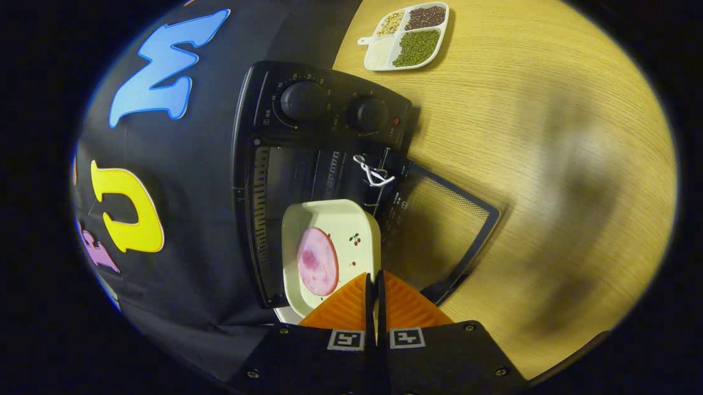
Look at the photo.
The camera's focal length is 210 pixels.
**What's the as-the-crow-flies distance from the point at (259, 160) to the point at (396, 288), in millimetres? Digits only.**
150

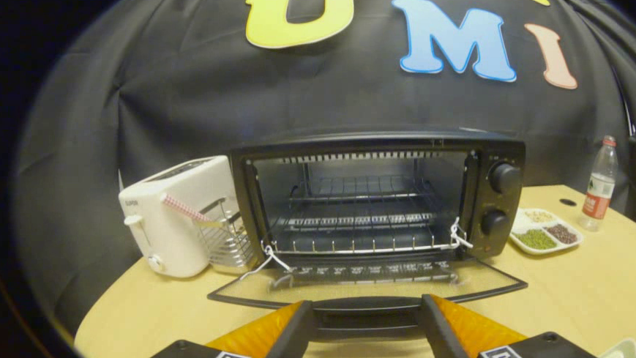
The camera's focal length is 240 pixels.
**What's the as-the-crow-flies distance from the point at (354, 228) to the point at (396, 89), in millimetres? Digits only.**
398

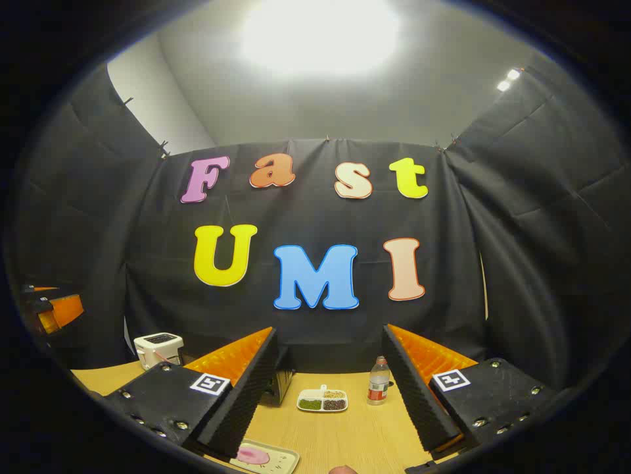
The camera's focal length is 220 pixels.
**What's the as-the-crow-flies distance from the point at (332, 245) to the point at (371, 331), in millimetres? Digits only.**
412

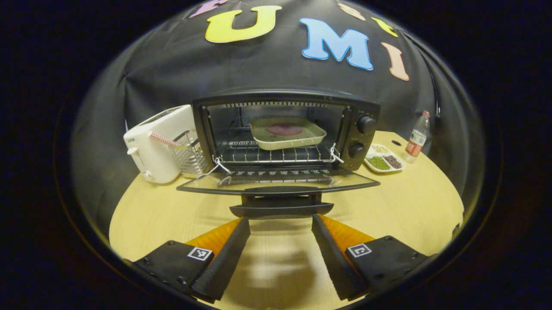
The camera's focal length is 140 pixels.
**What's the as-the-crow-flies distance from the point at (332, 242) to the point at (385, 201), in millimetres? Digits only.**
251

